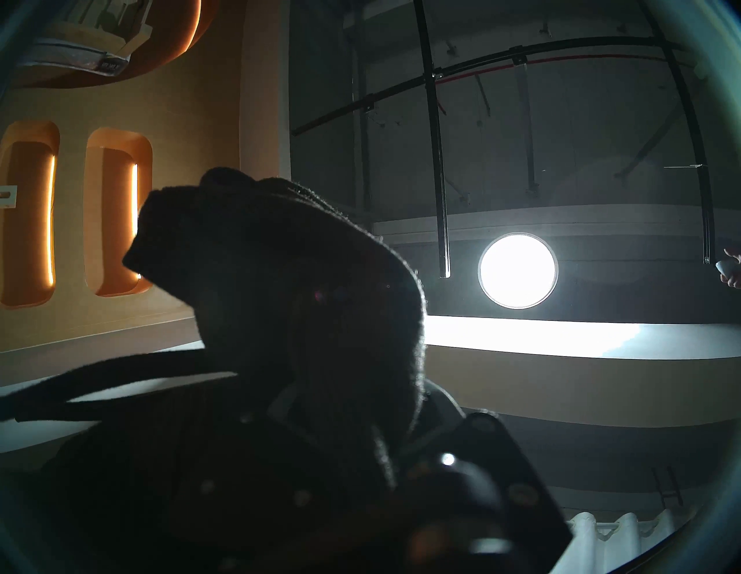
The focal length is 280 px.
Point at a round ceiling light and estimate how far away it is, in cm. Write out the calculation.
Location: (518, 268)
Opposite edges: (478, 271), (557, 271)
Apparent size = 557 − 478 = 79 px
True size ≈ 43.4 cm
Depth = focal length × true size / apparent size = 280 × 43.4 / 79 = 153.8 cm
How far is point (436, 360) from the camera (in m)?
0.94
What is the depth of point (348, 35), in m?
3.49
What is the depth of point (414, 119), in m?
3.29
